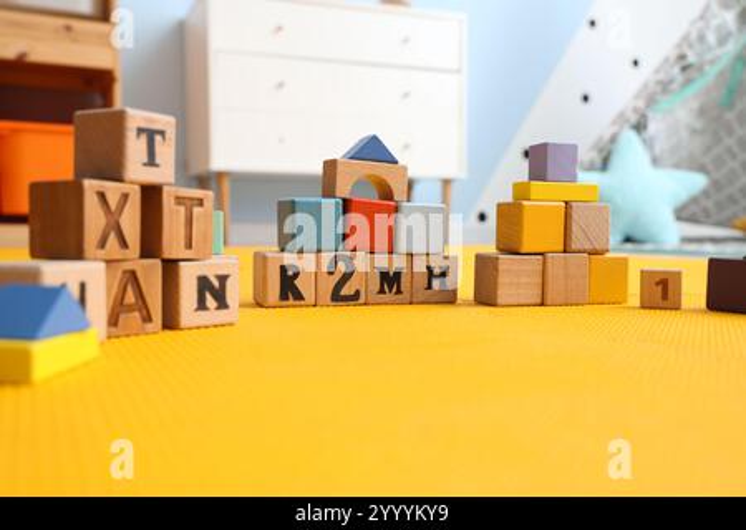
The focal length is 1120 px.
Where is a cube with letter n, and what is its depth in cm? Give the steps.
Location: (201, 293)
Edge pixels: (163, 310), (237, 279)
Size in pixels = √((237 - 163)² + (310 - 279)²) = 80 px
Real size ≈ 4.9 cm
Depth = focal length × real size / size in pixels = 1120 × 4.9 / 80 = 68.6 cm
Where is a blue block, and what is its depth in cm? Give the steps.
Location: (309, 224)
Edge pixels: (277, 226), (340, 224)
Size in pixels = √((340 - 277)² + (226 - 224)²) = 63 px
Real size ≈ 4.4 cm
Depth = focal length × real size / size in pixels = 1120 × 4.4 / 63 = 78.2 cm
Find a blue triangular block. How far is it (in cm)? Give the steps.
Location: (370, 151)
Edge pixels: (345, 153), (398, 161)
Size in pixels = √((398 - 345)² + (161 - 153)²) = 54 px
Real size ≈ 3.9 cm
Depth = focal length × real size / size in pixels = 1120 × 3.9 / 54 = 80.9 cm
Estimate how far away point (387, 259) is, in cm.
80.6
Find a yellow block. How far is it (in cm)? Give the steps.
Location: (556, 191)
Edge pixels: (513, 191), (599, 192)
Size in pixels = √((599 - 513)² + (192 - 191)²) = 86 px
Real size ≈ 6.3 cm
Depth = focal length × real size / size in pixels = 1120 × 6.3 / 86 = 82.0 cm
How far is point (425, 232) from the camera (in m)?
0.81
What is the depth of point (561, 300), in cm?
82.4
